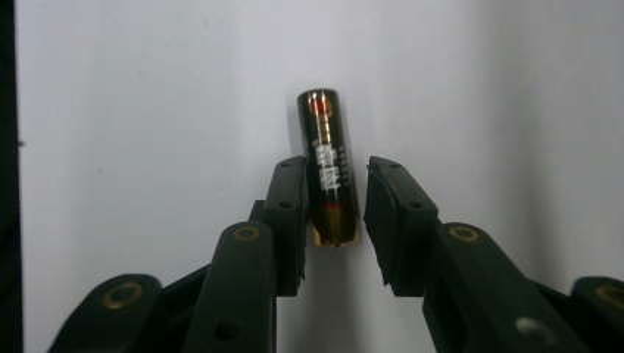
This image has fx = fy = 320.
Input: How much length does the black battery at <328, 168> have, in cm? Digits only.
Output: 4.9
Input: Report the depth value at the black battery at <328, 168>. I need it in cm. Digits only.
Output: 8.9
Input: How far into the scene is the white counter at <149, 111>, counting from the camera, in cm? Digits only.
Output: 11.6
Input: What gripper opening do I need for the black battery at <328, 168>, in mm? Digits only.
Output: 11
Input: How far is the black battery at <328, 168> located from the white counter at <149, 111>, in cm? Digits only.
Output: 7.2
